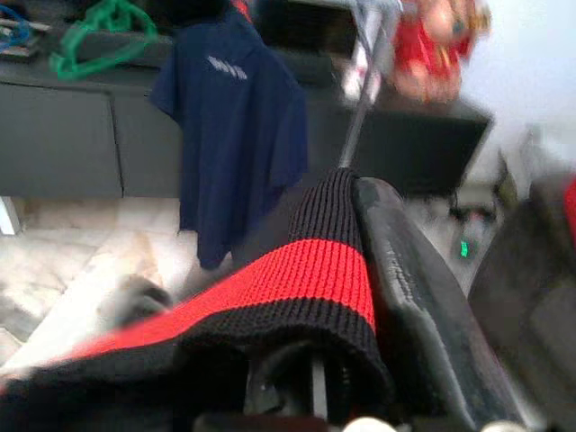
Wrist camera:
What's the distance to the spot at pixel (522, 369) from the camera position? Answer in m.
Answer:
0.940
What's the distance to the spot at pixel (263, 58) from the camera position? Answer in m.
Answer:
0.691
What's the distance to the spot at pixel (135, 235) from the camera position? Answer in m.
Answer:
1.257
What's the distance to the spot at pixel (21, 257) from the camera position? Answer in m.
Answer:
1.113
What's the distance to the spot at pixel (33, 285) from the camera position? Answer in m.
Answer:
1.041
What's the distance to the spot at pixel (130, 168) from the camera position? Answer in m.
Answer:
1.015
